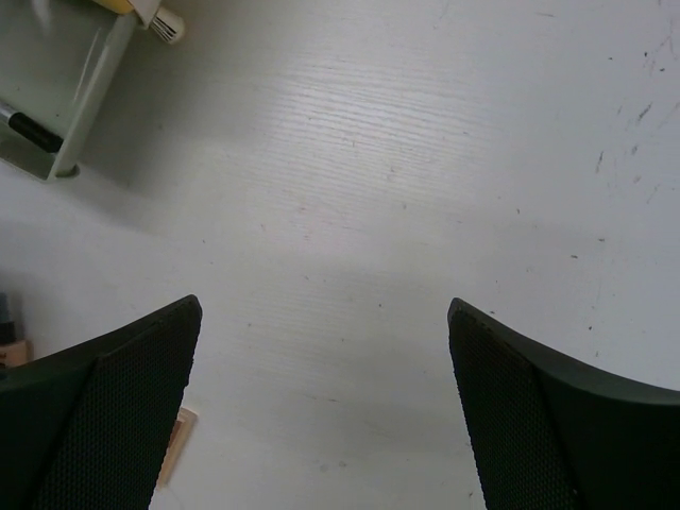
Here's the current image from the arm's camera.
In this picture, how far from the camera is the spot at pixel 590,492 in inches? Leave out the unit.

2.7

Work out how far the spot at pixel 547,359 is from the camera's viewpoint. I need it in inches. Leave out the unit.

3.6

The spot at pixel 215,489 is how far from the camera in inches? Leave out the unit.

13.3

